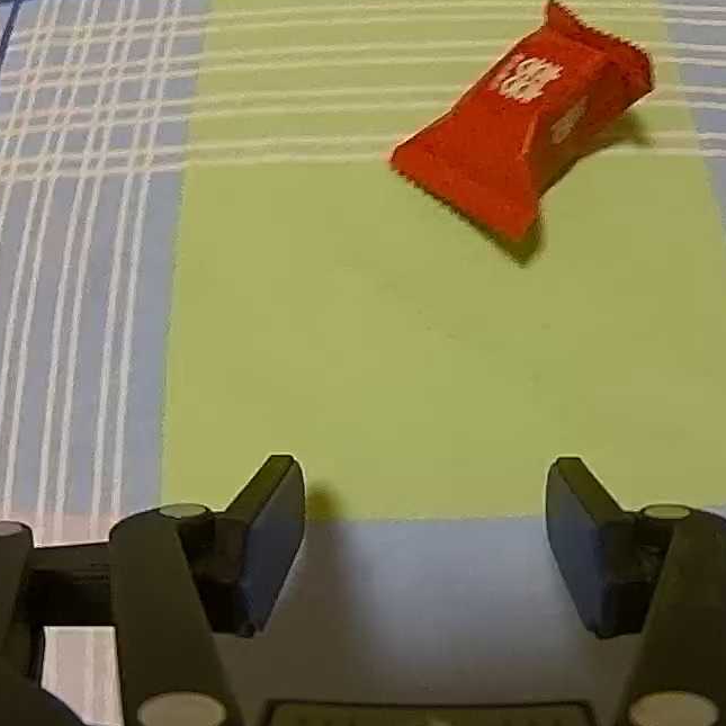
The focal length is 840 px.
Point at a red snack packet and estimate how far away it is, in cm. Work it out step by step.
Pixel: (548, 98)
Edge pixels: (481, 78), (574, 158)
Apparent size = sqrt((574 - 481)^2 + (158 - 78)^2) = 123 px
Real size: about 3.2 cm
Depth = focal length * real size / apparent size = 840 * 3.2 / 123 = 21.9 cm
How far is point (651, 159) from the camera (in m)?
0.228
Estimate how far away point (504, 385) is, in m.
0.198
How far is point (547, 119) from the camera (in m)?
0.206
